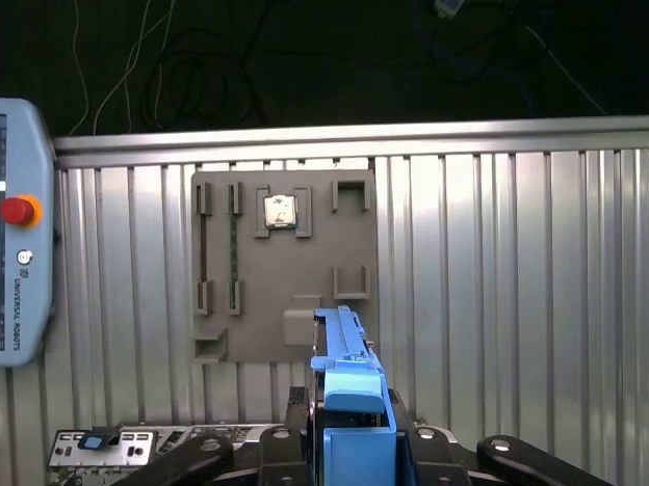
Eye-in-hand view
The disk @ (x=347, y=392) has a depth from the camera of 0.120 meters.
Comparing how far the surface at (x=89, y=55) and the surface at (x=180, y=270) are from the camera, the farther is the surface at (x=89, y=55).
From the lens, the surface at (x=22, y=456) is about 0.482 meters away.
